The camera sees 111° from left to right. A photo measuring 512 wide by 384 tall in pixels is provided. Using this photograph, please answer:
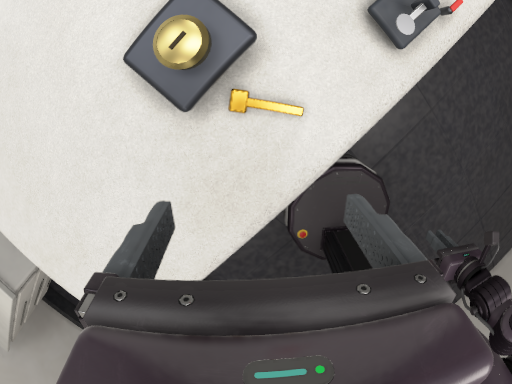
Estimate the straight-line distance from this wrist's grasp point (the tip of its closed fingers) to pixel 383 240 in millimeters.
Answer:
77

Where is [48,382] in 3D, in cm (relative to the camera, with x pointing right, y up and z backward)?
(-157.6, -144.7, -117.1)

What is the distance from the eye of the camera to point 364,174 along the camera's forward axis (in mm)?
1098

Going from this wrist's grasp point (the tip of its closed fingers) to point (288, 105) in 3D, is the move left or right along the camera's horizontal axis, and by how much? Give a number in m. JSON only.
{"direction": "right", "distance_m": 0.049}

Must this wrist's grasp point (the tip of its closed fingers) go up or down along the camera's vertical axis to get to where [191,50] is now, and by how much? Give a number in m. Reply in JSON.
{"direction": "up", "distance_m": 0.189}

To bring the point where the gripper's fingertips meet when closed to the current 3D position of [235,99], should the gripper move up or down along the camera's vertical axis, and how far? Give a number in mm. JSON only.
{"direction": "up", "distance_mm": 157}

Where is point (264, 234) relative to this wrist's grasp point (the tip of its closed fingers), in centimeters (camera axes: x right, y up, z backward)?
(4.7, -23.5, -135.4)

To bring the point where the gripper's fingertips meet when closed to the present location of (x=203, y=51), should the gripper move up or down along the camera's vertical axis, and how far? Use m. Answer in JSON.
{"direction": "up", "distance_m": 0.191}

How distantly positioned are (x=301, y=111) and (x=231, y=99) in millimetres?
113

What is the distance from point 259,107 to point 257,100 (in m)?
0.012

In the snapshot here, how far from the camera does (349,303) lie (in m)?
0.064

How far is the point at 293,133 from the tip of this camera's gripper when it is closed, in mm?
293

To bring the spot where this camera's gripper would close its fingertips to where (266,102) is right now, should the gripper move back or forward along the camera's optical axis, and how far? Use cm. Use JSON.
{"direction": "forward", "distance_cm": 23.4}

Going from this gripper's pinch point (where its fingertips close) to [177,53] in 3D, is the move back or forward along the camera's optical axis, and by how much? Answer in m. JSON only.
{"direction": "forward", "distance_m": 0.126}

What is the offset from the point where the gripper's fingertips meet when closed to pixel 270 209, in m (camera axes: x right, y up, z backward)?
(0.024, -0.020, -0.329)

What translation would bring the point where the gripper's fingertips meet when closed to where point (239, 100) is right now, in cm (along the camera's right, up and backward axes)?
(-2.8, 15.5, -23.0)

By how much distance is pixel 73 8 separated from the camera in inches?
12.22

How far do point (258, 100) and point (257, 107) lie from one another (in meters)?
0.011

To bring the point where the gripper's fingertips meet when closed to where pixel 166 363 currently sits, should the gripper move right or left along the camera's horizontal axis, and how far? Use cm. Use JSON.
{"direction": "left", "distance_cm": 2.2}

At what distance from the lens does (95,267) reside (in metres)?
0.541
